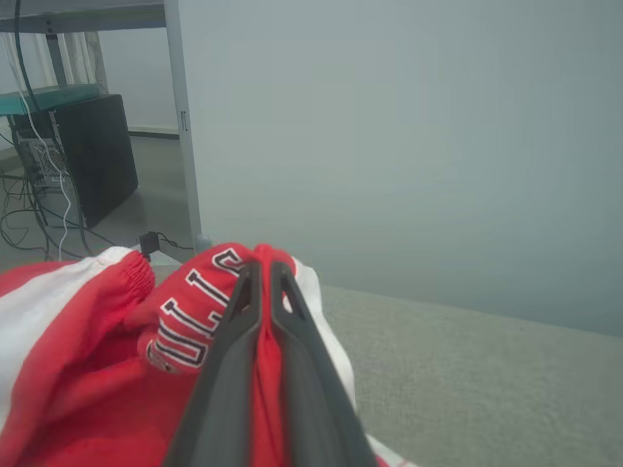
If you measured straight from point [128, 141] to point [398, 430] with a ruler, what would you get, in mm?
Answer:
1767 millimetres
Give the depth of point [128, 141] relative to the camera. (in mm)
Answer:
1541 millimetres
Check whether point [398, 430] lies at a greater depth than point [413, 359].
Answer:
No
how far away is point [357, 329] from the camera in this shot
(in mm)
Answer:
302 millimetres
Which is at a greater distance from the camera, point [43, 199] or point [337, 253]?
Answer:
Point [43, 199]
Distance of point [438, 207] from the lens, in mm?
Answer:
582 millimetres
